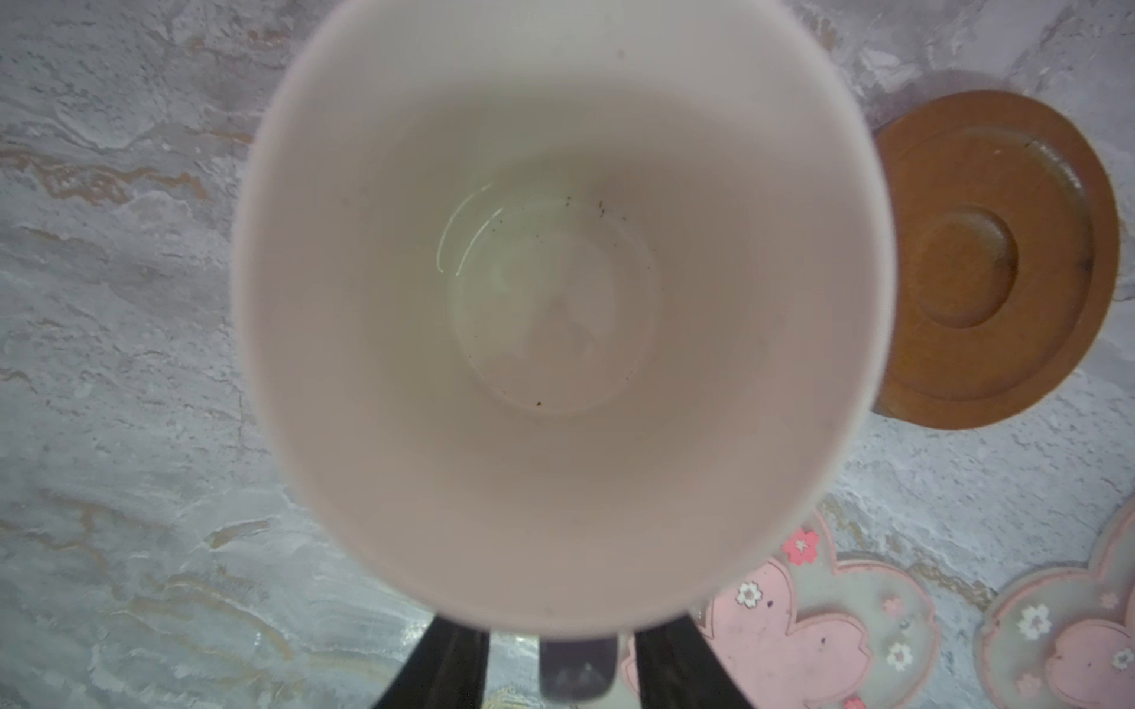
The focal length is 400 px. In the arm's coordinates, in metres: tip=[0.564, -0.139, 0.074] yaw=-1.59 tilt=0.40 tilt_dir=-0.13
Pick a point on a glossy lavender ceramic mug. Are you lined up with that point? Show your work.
Glossy lavender ceramic mug: at (565, 264)
Where the gripper would land: (551, 480)
Offset right in the picture ≈ 0.004 m
Offset up in the picture ≈ 0.074 m
Picture right, in the arm's axes = (cos(yaw), sin(yaw)) = (cos(-1.59), sin(-1.59)) = (-0.019, -1.000)
Picture up, in the arm's axes = (-sin(yaw), cos(yaw)) = (1.000, -0.019)
Move = offset right * picture right + offset up * picture up = 0.004 * (-0.019, -1.000) + 0.074 * (1.000, -0.019) = (0.074, -0.005) m
Goal = tip + move = (0.564, -0.139) + (0.074, -0.005) = (0.638, -0.144) m
Distance to move = sqrt(0.074^2 + (-0.005)^2) = 0.074 m
Lined up (within 0.02 m)? 0.074 >= 0.02, so no
